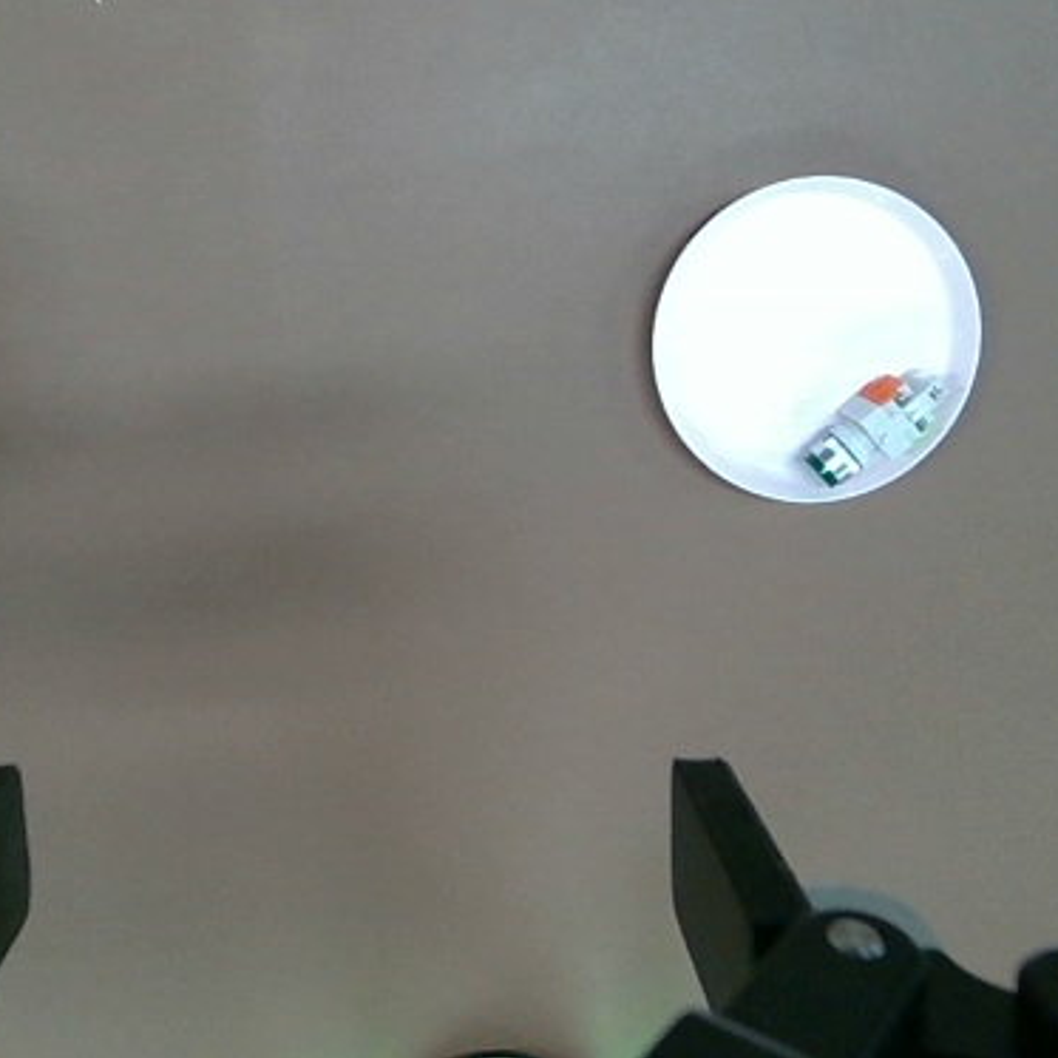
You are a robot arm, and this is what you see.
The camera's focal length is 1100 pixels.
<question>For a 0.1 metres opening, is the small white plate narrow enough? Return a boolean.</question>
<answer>False</answer>
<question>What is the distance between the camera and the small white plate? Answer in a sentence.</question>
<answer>The distance between the lens and the small white plate is 0.622 metres.</answer>
